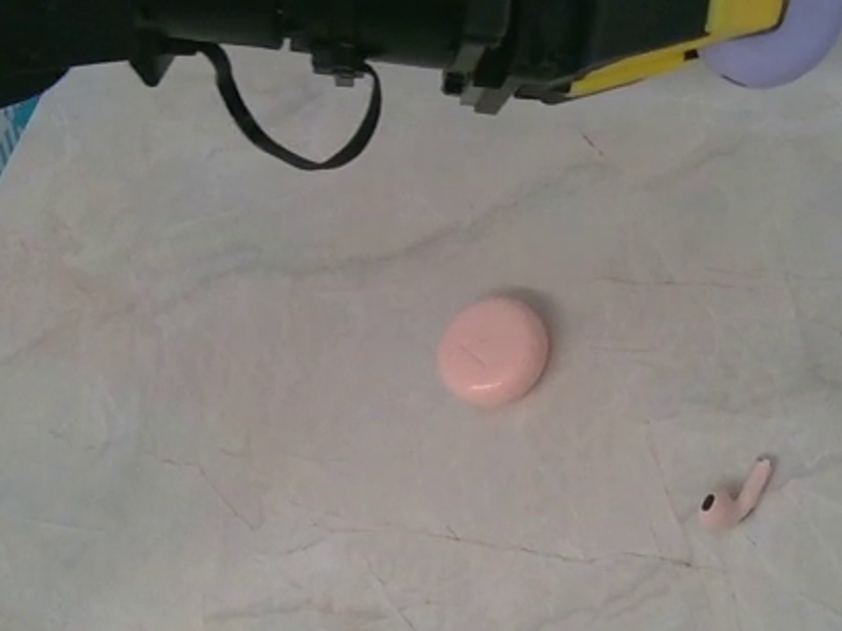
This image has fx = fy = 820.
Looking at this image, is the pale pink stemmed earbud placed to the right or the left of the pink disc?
Right.

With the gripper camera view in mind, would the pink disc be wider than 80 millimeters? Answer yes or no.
No.

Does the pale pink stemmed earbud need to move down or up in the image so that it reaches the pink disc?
Up.

